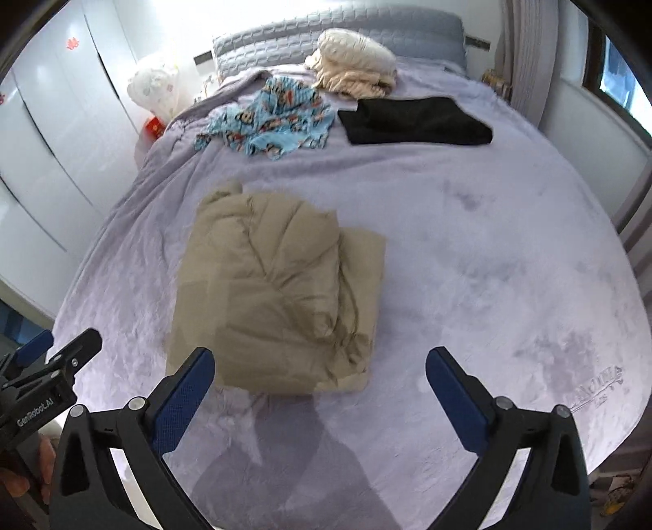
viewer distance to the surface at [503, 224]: 16.6in
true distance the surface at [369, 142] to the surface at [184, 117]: 41.4in
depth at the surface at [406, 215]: 18.5in
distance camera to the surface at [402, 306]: 15.3in
